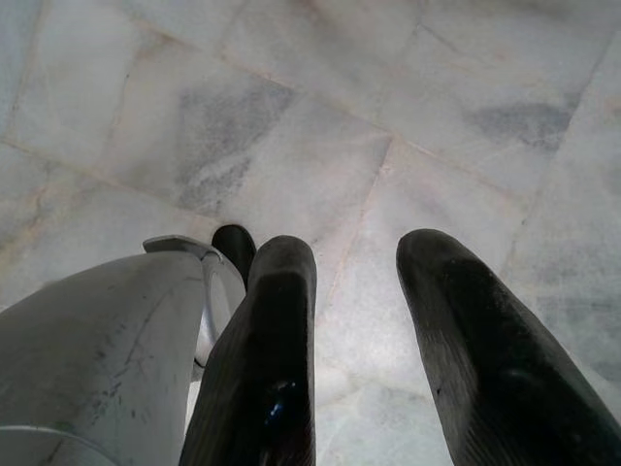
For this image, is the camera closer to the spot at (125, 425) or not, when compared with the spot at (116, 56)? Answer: Yes.
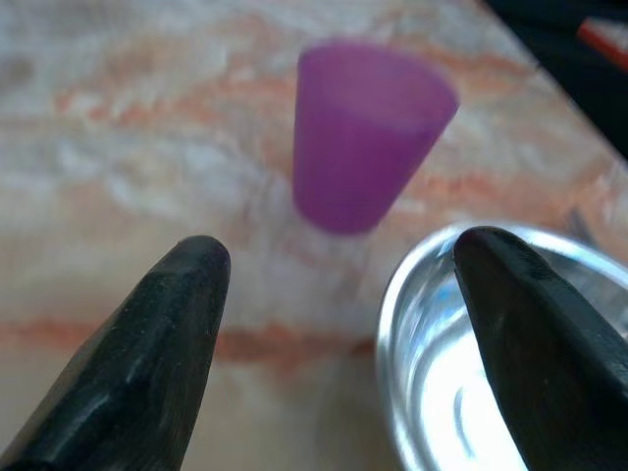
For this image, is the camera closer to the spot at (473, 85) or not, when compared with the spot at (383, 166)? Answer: No.
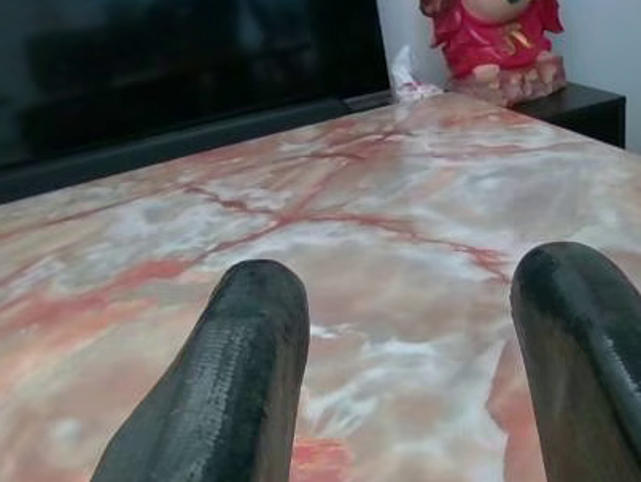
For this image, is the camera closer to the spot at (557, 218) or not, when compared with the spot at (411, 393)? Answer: No.
